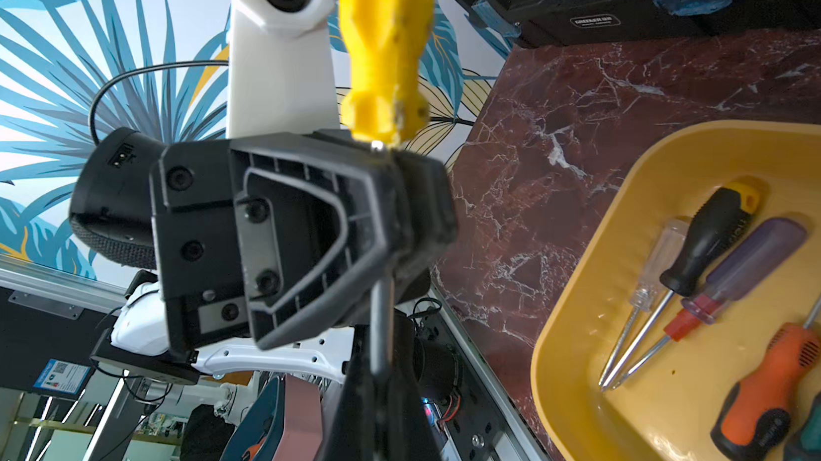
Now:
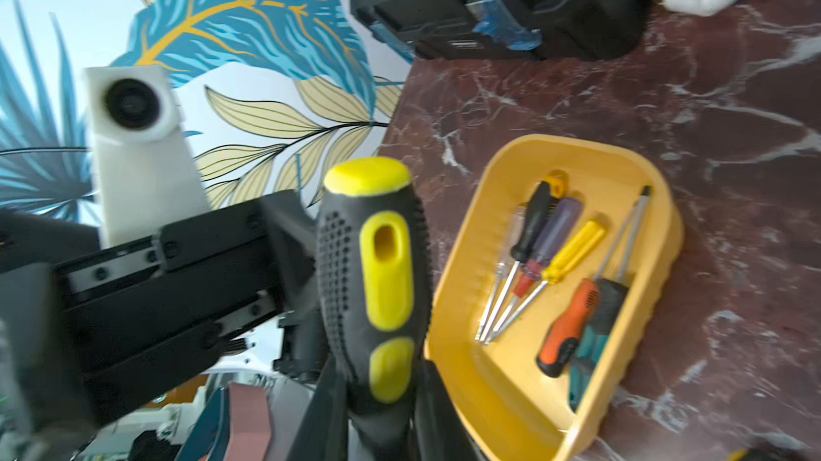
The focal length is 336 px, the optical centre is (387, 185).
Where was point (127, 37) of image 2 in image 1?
[226, 15]
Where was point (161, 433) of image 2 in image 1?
[218, 410]
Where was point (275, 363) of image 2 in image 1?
[344, 365]
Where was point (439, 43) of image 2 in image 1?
[555, 24]
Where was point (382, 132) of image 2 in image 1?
[467, 130]
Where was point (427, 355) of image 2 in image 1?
[534, 393]
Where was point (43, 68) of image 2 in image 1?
[151, 42]
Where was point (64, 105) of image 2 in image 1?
[166, 80]
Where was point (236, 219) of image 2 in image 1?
moved
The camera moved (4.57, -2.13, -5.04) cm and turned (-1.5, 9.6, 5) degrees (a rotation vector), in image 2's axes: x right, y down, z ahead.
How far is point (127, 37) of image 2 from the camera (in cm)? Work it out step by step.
In image 1: (226, 15)
Lens distortion: small, but non-square pixels can throw off triangulation
Depth ≈ 53.2 cm
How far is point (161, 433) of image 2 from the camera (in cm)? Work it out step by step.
In image 1: (218, 410)
Lens distortion: small, but non-square pixels can throw off triangulation
Depth ≈ 110.9 cm
